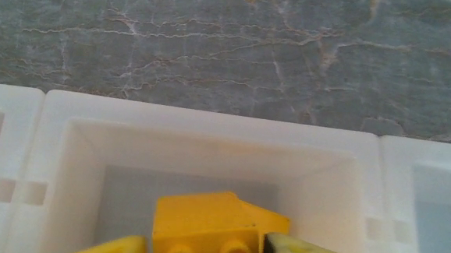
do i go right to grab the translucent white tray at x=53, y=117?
Nope

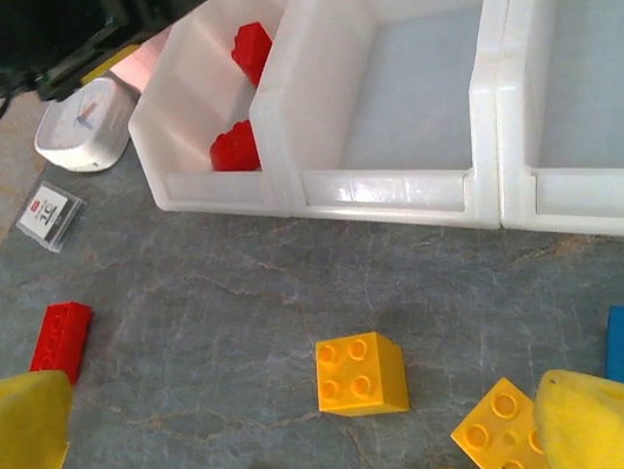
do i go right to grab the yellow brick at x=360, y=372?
Yep

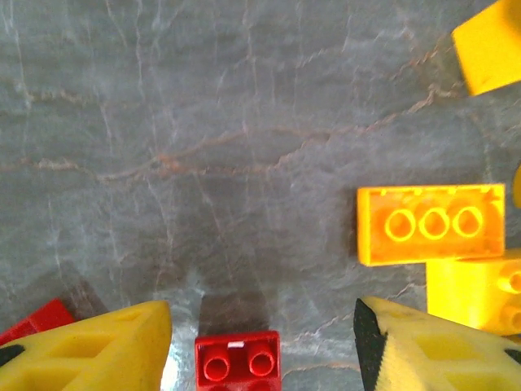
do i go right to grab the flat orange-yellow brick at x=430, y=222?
Yep

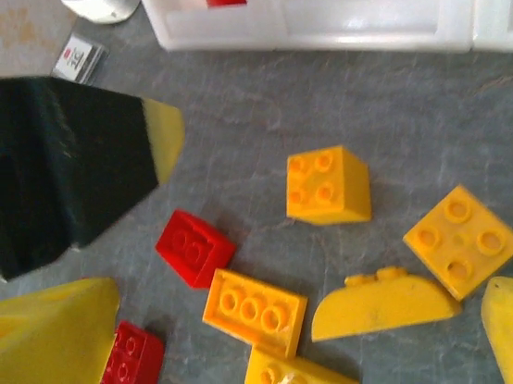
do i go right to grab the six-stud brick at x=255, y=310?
Nope

